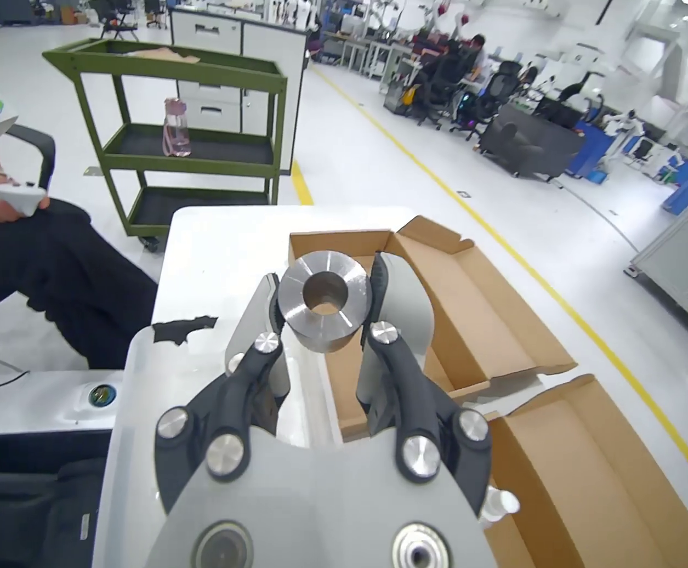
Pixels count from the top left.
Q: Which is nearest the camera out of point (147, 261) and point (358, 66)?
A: Point (147, 261).
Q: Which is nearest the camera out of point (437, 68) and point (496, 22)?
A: Point (437, 68).
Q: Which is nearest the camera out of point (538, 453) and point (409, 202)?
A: Point (538, 453).
